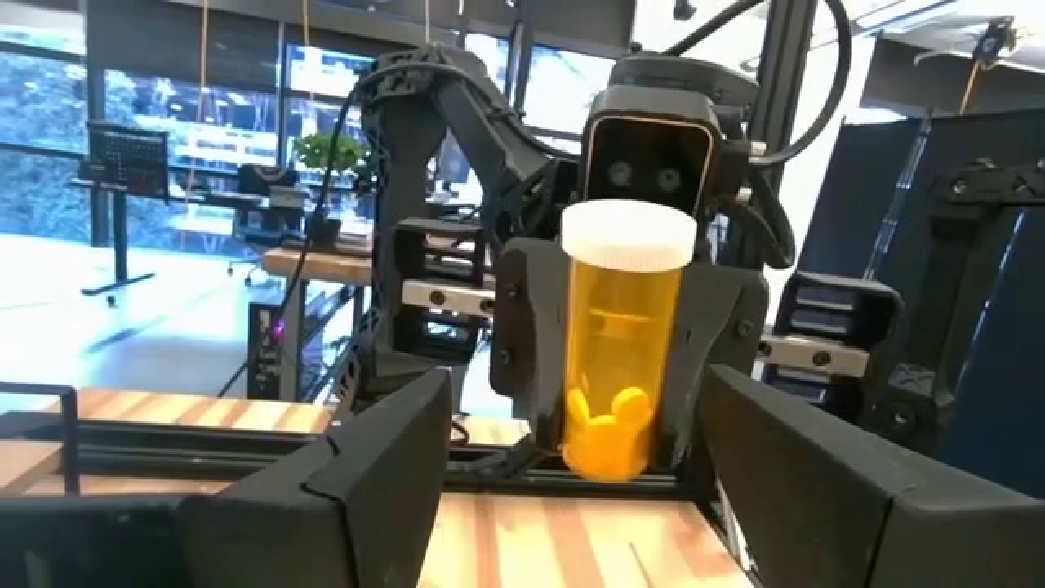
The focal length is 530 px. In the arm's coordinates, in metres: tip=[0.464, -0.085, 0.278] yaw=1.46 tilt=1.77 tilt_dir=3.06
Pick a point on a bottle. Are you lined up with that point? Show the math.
Bottle: at (624, 351)
Spot straight below the gripper: (576, 391)
Gap right in the image ≈ 0.008 m
Gap up in the image ≈ -0.001 m
Image right, in the arm's axes = (cos(yaw), sin(yaw)) = (cos(1.46), sin(1.46)) = (0.111, 0.994)
Image up, in the arm's axes = (-sin(yaw), cos(yaw)) = (-0.994, 0.111)
Move = gap right * image right + gap up * image up = 0.008 * (0.111, 0.994) + (-0.001) * (-0.994, 0.111) = (0.002, 0.008) m
New position = tip + move = (0.464, -0.085) + (0.002, 0.008) = (0.466, -0.077) m
Length of the move = sqrt(0.002^2 + 0.008^2) = 0.008 m
Lined up (within 0.02 m)? 0.008 < 0.02, so yes
